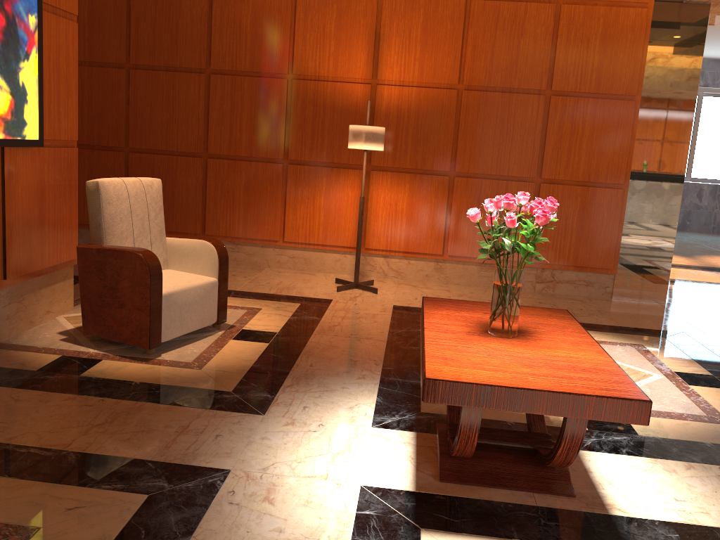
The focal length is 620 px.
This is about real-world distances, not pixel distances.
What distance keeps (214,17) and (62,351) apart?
3.63 meters

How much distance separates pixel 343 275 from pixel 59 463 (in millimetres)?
3917

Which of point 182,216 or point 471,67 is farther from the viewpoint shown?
point 182,216

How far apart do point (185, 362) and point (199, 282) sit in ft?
1.92

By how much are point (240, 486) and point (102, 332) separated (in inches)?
70.1

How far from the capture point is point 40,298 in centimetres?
395

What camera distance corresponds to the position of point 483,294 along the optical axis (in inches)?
227

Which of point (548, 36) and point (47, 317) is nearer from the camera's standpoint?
point (47, 317)

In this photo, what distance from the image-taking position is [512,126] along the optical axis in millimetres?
5764

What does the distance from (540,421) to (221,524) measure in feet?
4.78

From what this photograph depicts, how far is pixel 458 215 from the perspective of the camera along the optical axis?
5935 millimetres

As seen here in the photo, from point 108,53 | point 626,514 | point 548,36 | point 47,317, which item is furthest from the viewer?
point 108,53

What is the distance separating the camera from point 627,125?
5667 millimetres

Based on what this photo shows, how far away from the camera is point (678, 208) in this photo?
18.9 ft

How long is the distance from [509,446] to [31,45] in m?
3.27

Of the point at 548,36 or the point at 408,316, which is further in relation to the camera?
the point at 548,36

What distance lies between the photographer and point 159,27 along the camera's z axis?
594 cm

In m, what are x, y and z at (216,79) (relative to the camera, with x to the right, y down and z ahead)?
(-1.38, -1.59, 5.96)

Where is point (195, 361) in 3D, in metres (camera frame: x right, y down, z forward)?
(-0.93, 0.66, 3.53)

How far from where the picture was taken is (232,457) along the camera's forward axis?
250cm

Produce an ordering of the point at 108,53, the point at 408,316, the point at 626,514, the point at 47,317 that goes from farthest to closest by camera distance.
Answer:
the point at 108,53 → the point at 408,316 → the point at 47,317 → the point at 626,514

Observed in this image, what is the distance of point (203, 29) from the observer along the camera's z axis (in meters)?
5.91

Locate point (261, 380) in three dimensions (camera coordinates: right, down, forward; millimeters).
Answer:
(-521, 721, 3311)
